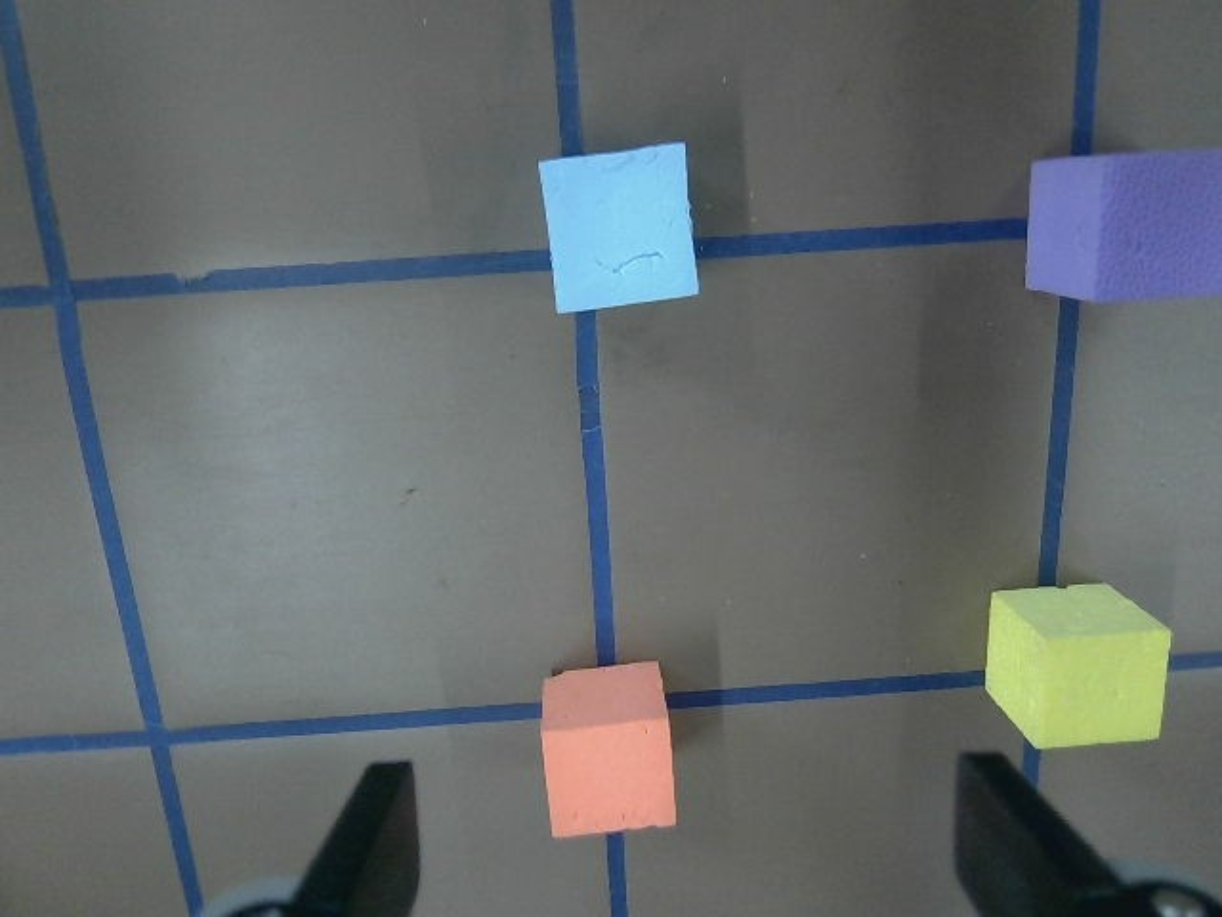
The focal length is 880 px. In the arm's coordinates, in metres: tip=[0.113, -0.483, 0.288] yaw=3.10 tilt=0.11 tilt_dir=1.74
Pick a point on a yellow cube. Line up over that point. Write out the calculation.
Yellow cube: at (1075, 669)
Where the gripper would land: (627, 461)
Error right in the picture ≈ 0.209 m
Error up in the picture ≈ -0.095 m
Picture right, in the arm's axes = (cos(yaw), sin(yaw)) = (cos(3.10), sin(3.10)) = (-0.999, 0.042)
Picture up, in the arm's axes = (-sin(yaw), cos(yaw)) = (-0.042, -0.999)
Move = error right × picture right + error up × picture up = 0.209 × (-0.999, 0.042) + (-0.095) × (-0.042, -0.999) = (-0.205, 0.104) m
Goal = tip + move = (0.113, -0.483) + (-0.205, 0.104) = (-0.092, -0.379) m
Distance to move = √((-0.205)² + 0.104²) = 0.230 m
Lined up before the move (within 0.02 m)? 0.230 ≥ 0.02, so no
